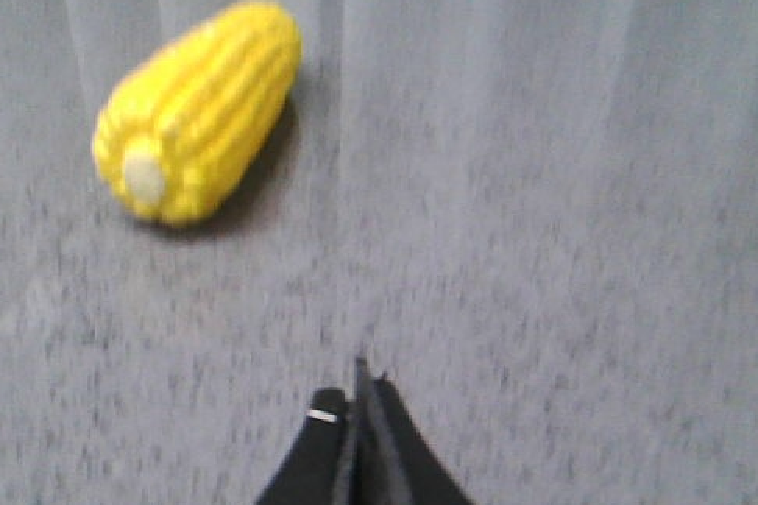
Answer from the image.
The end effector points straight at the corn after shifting 0.06 m to the left and 0.02 m up.
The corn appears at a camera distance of 0.25 m.
